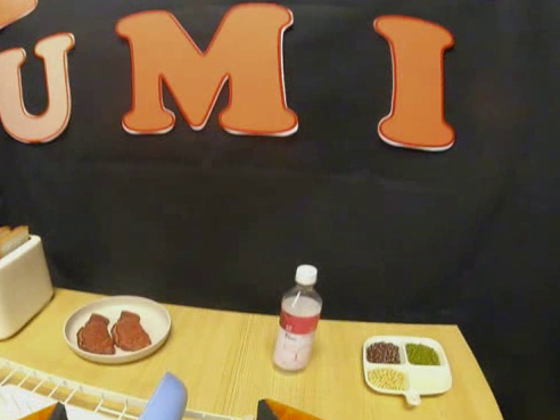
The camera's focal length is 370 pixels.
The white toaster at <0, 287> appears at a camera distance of 47.8 cm.
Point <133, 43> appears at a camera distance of 63.0 cm.
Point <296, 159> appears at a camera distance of 67.3 cm.
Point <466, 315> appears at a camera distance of 71.8 cm.
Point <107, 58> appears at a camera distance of 64.1 cm.
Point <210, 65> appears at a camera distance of 63.5 cm.
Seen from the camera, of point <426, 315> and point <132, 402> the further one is point <426, 315>.
